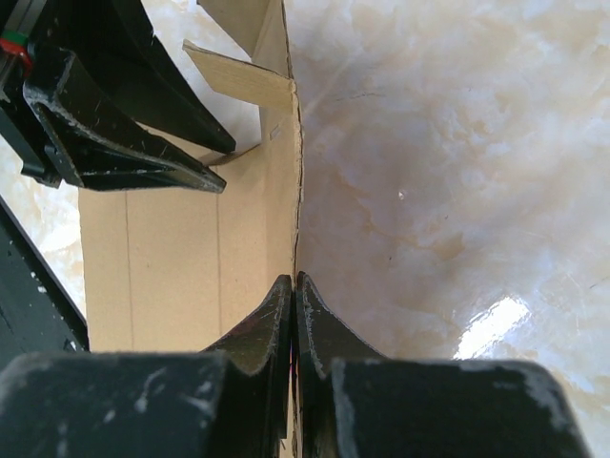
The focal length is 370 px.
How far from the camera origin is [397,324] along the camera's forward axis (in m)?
0.247

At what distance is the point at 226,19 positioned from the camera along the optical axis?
22.6cm

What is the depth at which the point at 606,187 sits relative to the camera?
204mm

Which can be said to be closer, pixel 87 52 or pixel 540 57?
pixel 87 52

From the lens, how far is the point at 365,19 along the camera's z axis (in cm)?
24.6

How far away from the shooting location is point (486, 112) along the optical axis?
223mm

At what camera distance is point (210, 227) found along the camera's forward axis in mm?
288

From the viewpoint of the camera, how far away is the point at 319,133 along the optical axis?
0.260 m

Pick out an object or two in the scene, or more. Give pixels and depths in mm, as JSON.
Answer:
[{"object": "box wall", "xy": [181, 258], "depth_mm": 299}]

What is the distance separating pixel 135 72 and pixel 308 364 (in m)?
0.179

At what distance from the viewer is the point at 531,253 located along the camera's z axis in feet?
0.716

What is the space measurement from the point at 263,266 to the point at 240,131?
103 mm

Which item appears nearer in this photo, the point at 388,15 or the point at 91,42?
the point at 91,42

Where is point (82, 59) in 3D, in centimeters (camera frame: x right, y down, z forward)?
(-10.3, -8.0, 17.1)

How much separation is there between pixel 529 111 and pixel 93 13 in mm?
230

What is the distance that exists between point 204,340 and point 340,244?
0.134m

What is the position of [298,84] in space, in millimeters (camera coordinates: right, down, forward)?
(-4, -105, 264)
